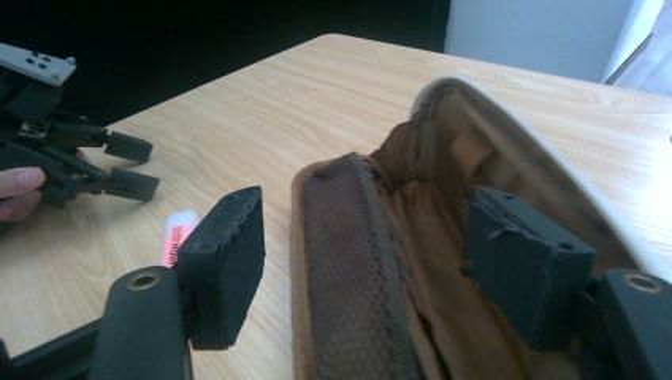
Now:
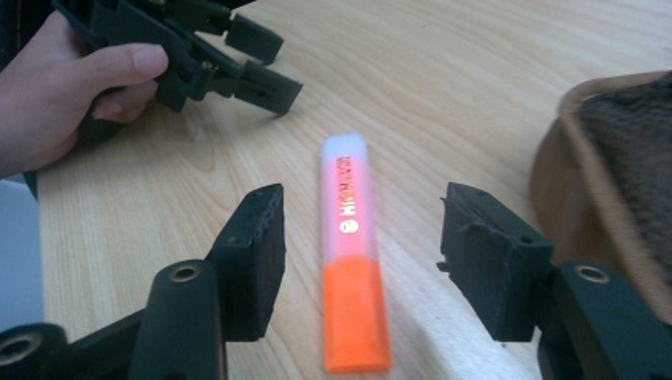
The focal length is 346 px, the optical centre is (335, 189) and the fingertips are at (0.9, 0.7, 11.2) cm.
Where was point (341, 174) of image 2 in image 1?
[174, 238]
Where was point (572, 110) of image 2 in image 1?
[299, 183]
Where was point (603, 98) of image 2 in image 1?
[313, 175]
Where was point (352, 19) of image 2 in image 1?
[213, 123]
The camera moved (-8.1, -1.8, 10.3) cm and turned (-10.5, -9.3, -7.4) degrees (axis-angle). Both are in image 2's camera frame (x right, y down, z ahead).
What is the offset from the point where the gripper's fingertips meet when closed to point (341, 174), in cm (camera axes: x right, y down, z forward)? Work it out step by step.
Same point in image 1: (174, 238)
Lens distortion: small
Without the rotation = (174, 238) rotated by (10.5, 9.3, 7.4) degrees = (238, 157)
Disparity in x = 238 - 341 = -103 px
Pixels from centre = 238 - 335 = -97 px
Depth = (focal length * move right - pixels from centre * move ahead) / disparity = (346 * (-8.1) - (-97) * 10.3) / (-103) = (-2802.6 - (-999.1)) / (-103) = -1803.5 / (-103) = 17.5 cm
Right of the camera = (x - centre x) * depth / focal length = (341 - 335) * 17.5 / 346 = 0.3 cm
Down from the camera = (y - centre y) * depth / focal length = (174 - 189) * 17.5 / 346 = -0.8 cm
Offset = (right, down, depth) - fingertips = (0.3, -0.8, 17.5) - (0.9, 0.7, 11.2) = (-0.6, -1.5, 6.3) cm
Is that point where the fingertips would close? no
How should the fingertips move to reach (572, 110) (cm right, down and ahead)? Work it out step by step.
Same point in image 1: (299, 183)
Lens distortion: small
Without the rotation = (299, 183) rotated by (10.5, 9.3, 7.4) degrees = (360, 118)
Disparity in x = 360 - 572 = -212 px
Pixels from centre = 360 - 335 = 25 px
Depth = (focal length * move right - pixels from centre * move ahead) / disparity = (346 * (-8.1) - 25 * 10.3) / (-212) = (-2802.6 - 257.5) / (-212) = -3060.1 / (-212) = 14.4 cm
Right of the camera ~ 10.0 cm
Down from the camera ~ -3.4 cm
Offset = (right, down, depth) - fingertips = (10.0, -3.4, 14.4) - (0.9, 0.7, 11.2) = (9.1, -4.1, 3.2) cm
Is that point where the fingertips would close? no
